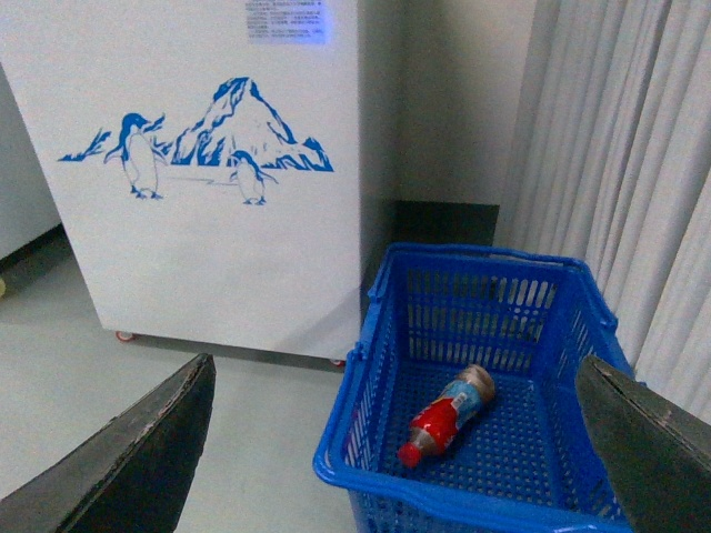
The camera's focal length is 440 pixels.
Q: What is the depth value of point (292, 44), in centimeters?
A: Approximately 53.7 centimeters.
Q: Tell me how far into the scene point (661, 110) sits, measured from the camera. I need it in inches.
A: 18.5 inches, roughly.
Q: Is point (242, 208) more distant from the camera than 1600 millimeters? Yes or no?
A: No
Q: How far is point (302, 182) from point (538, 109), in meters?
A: 0.531 meters or so.
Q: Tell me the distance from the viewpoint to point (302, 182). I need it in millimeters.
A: Looks like 632 millimeters.
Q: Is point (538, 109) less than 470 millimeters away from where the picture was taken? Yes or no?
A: No
